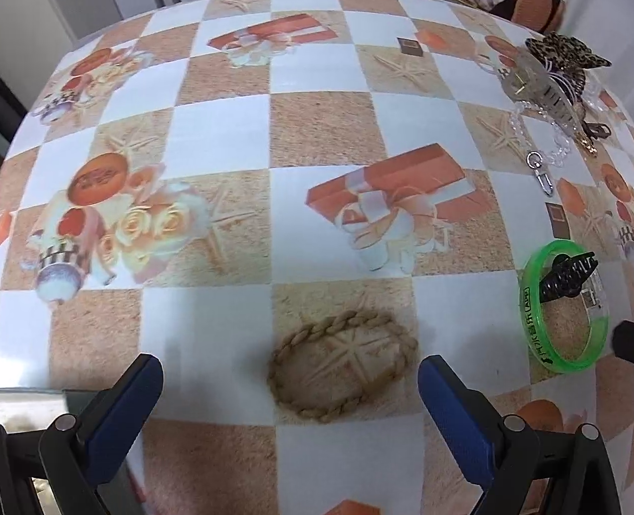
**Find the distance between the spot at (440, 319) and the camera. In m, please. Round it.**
0.14m

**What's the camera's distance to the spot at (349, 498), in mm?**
106mm

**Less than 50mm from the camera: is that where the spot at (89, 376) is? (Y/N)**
N

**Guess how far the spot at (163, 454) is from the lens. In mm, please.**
109mm

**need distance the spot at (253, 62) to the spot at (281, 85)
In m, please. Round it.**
0.04m

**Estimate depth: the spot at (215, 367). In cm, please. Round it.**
13cm

